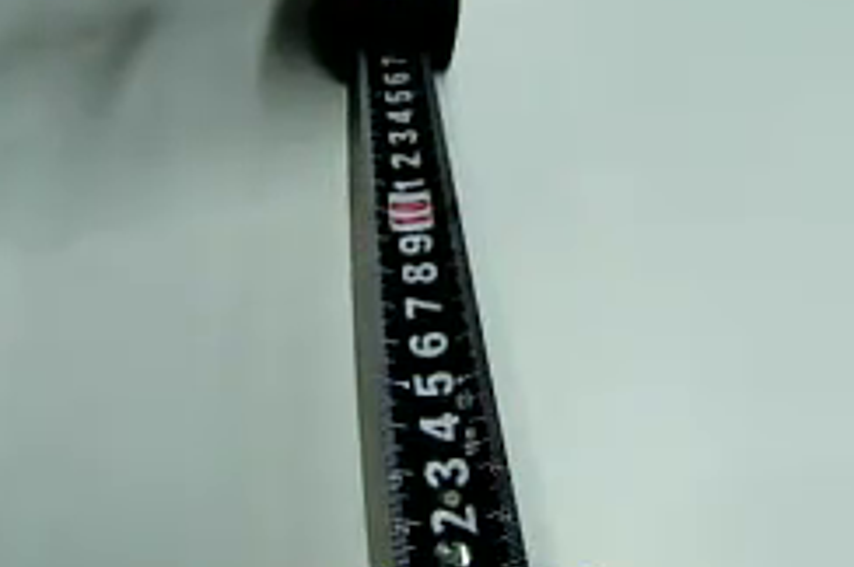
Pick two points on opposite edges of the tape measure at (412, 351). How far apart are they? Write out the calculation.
Actual size ≈ 2.5 cm
Opposite edges: (362, 362), (482, 338)
Size in the image = √((482 − 362)² + (362 − 338)²) = 122 px
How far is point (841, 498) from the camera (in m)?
0.144
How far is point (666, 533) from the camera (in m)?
0.140
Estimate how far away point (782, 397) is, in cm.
16.3
